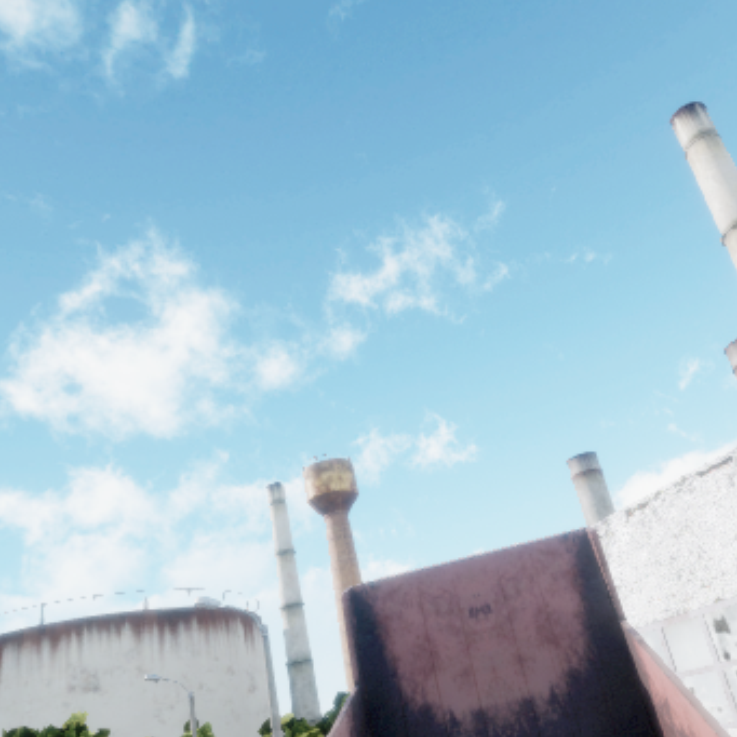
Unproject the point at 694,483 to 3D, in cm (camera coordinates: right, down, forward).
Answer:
(730, 261, 1458)

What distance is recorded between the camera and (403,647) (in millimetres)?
7802

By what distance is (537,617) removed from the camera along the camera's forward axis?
7.59 m

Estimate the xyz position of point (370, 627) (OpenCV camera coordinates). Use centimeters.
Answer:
(5, 315, 802)

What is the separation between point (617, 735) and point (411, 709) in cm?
225

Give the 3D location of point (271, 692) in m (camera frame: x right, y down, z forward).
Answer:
(-3.48, 12.00, 24.66)

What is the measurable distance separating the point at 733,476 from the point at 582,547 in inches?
305

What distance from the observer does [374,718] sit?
7479mm

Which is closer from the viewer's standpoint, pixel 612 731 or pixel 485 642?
pixel 612 731

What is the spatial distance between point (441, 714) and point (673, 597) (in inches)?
389

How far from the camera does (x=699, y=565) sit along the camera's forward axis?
14286 millimetres

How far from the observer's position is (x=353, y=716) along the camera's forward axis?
6.82 m

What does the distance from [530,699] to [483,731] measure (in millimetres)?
629

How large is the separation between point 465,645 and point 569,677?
1212mm

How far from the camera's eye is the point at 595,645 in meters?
7.27

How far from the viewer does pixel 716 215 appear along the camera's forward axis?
37.0 m

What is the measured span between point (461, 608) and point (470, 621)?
0.18 m

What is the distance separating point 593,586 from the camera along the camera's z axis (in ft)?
24.9

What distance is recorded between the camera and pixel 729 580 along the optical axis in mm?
13556
